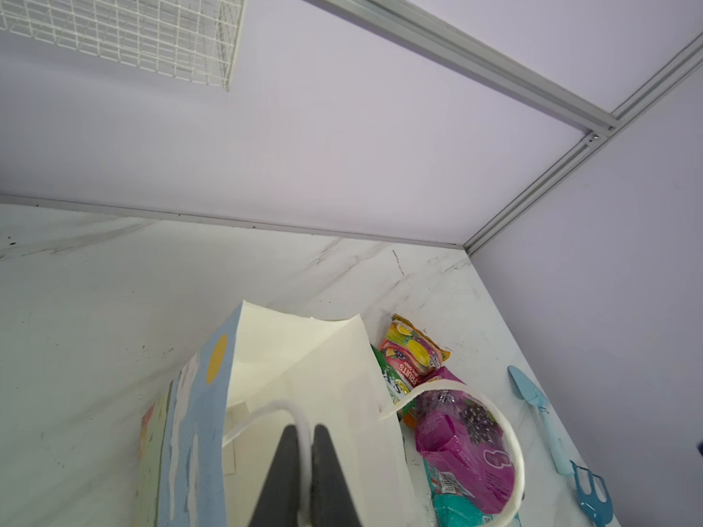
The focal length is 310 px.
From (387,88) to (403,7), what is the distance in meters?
0.112

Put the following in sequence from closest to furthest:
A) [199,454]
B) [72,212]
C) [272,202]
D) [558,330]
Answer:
1. [199,454]
2. [72,212]
3. [272,202]
4. [558,330]

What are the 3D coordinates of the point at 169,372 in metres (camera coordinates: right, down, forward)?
(-0.247, 0.138, 0.395)

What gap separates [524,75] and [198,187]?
56.6 centimetres

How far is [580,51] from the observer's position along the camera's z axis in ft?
1.878

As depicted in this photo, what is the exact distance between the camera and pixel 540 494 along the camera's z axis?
0.605 metres

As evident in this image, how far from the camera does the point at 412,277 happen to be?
0.775m

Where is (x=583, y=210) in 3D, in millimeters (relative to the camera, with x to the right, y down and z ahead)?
(516, -113, 793)

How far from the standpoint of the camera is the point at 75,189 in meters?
0.449

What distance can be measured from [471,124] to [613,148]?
0.355 m

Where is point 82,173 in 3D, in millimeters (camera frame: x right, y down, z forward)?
(-417, -131, 433)

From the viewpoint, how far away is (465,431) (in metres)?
0.474

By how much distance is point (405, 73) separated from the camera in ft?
1.624

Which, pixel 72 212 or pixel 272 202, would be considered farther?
pixel 272 202

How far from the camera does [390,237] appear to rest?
0.834 m

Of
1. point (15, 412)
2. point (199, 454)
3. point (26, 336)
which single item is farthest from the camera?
point (26, 336)

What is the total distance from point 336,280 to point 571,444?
0.587 meters

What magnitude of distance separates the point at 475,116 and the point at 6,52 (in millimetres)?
684

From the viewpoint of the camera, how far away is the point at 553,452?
2.182 feet

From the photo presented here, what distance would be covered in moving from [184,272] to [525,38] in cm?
62.8

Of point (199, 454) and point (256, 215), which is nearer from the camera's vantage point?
point (199, 454)

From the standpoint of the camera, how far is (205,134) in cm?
45.9

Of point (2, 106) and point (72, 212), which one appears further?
point (72, 212)
